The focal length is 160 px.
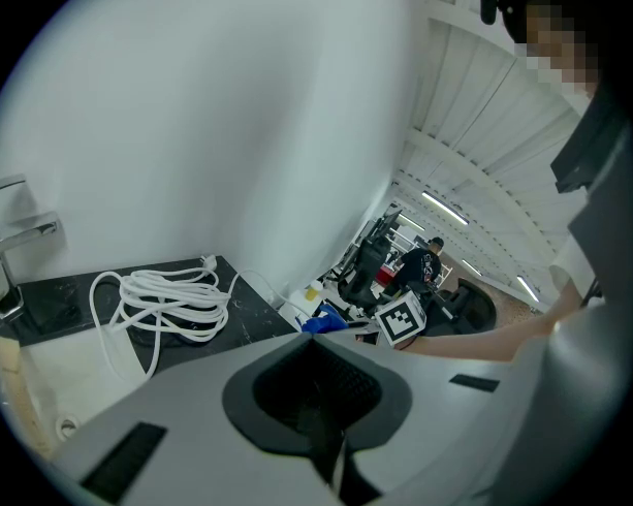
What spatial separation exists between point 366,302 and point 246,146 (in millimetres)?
2187

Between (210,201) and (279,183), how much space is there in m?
0.262

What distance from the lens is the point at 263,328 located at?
0.308m

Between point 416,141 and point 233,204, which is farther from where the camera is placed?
point 416,141

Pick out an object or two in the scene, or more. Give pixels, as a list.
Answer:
- cord [172, 303]

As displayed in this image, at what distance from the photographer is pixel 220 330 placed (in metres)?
0.253

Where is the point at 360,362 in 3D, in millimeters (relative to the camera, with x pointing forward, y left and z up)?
(65, -22, -54)

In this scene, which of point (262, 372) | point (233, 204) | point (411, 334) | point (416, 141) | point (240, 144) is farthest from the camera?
point (416, 141)

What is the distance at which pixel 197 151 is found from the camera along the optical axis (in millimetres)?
246

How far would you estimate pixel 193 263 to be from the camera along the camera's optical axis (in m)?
0.355

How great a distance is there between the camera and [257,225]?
564 millimetres

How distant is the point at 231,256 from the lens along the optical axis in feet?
1.720

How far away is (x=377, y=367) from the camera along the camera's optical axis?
0.199 ft

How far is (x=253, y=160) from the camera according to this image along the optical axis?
38.1cm

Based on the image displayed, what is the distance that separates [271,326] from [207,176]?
0.378 metres

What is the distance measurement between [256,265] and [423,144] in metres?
3.905

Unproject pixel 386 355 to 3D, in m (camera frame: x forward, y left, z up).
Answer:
(0.070, -0.038, -0.055)

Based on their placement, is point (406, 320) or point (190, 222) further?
point (190, 222)
